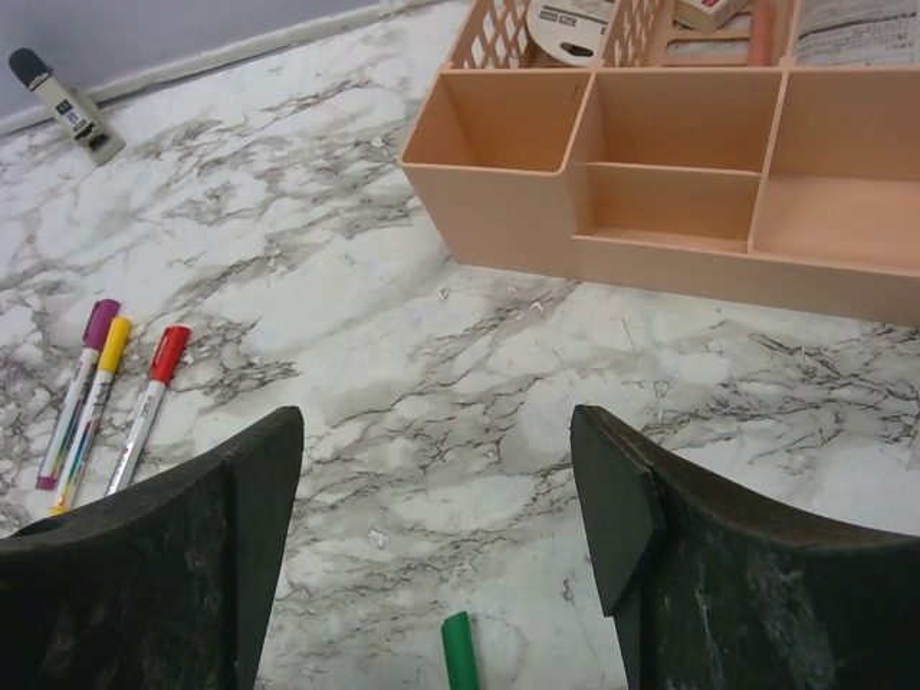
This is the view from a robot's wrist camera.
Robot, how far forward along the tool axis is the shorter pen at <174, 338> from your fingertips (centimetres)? 16.9
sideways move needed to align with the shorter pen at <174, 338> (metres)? left by 0.185
